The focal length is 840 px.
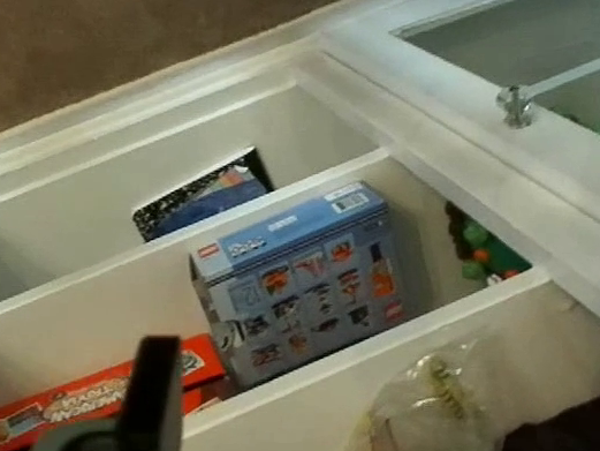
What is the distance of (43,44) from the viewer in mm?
1098

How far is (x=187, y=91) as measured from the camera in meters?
1.08

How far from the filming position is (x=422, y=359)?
2.017 feet

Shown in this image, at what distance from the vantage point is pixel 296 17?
1199 millimetres

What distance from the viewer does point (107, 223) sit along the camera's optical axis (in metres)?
1.09

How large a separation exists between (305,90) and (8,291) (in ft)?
1.53

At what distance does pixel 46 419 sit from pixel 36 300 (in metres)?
0.12

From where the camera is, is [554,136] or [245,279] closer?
[554,136]

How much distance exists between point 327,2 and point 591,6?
353 mm

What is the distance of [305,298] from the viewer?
0.83 metres

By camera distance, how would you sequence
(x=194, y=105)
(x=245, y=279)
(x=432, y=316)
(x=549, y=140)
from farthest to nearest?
1. (x=194, y=105)
2. (x=245, y=279)
3. (x=549, y=140)
4. (x=432, y=316)

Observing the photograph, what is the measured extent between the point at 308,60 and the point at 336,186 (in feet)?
0.94

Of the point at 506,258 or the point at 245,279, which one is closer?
the point at 245,279

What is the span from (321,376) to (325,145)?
0.59 metres

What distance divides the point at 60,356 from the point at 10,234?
0.939 ft

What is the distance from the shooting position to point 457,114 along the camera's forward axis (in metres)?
0.80

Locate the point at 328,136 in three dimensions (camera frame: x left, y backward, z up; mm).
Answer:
(-37, -1142, 117)

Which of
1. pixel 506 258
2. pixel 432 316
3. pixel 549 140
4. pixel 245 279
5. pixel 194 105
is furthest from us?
pixel 194 105

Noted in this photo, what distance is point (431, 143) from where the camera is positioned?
793 mm

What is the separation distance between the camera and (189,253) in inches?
32.69

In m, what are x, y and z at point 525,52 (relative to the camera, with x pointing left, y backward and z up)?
(-0.253, -0.988, 0.194)

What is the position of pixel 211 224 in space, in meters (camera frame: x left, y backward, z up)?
(0.089, -0.838, 0.001)
